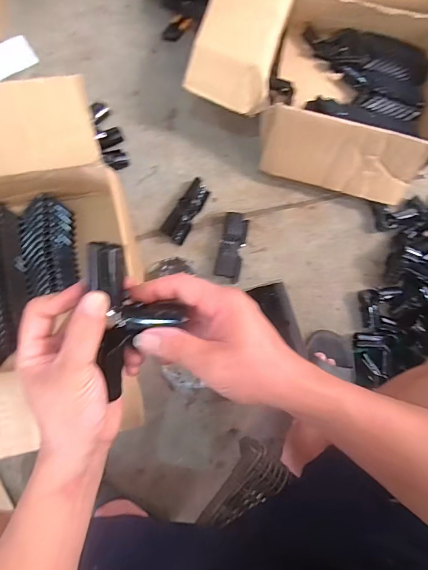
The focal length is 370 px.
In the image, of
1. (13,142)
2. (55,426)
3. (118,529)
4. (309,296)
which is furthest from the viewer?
(309,296)

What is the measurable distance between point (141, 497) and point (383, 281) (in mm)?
644

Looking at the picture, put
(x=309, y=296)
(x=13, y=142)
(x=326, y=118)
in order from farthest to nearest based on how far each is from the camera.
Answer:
(x=309, y=296)
(x=326, y=118)
(x=13, y=142)

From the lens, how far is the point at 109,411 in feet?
1.018

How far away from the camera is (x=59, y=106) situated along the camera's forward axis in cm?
59.3

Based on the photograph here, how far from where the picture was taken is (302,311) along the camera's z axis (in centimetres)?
76.6

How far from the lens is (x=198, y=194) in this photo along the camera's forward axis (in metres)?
0.760

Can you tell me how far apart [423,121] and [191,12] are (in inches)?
21.13

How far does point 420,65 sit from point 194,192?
0.555 meters

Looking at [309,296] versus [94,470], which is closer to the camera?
[94,470]

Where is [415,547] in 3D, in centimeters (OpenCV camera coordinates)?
(21.5, 28.0, 38.5)

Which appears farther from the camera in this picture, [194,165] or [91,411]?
[194,165]

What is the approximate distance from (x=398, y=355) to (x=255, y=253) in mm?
359

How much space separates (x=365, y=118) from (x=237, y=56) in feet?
0.914

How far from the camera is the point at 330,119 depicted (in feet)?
2.248

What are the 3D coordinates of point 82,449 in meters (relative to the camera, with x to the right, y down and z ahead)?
(-0.102, 0.128, 0.284)

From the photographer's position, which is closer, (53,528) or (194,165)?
(53,528)

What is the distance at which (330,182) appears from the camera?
0.767 metres

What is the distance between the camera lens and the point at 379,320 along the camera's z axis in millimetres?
754

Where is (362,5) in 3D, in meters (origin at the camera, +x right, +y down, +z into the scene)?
(0.288, -0.539, 0.729)

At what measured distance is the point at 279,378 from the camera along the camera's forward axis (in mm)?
280

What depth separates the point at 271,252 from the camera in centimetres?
76.5

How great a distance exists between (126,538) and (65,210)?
0.566 meters
